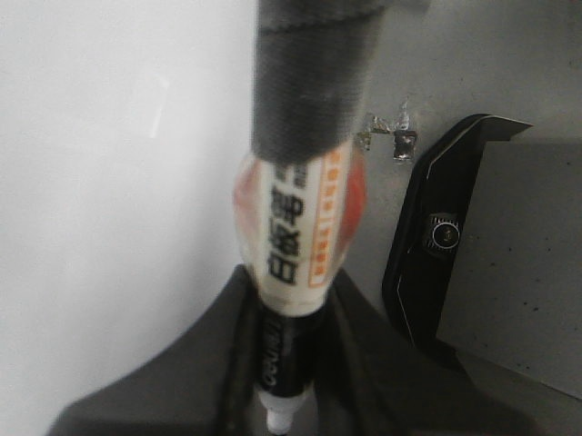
(1) Distance of the spot at pixel <2, 119> from the lens?
Solution: Approx. 207 mm
(2) Can you tell if the spot at pixel <426, 343> is closer to the camera than the spot at pixel <15, 289>?
Solution: No
(3) Please tell me the depth of the spot at pixel <185, 153> as seen from the camera.
Solution: Approx. 291 mm
(4) How far apart, point to point, are the spot at pixel <520, 204> and the spot at pixel <15, 289>?
Solution: Approx. 669 mm
(5) What is the distance between the camera and the spot at pixel <336, 140>?
Solution: Approx. 76 mm
(6) The spot at pixel <347, 331> and the spot at pixel <520, 204>: which one is nearer to the camera?
Solution: The spot at pixel <347, 331>
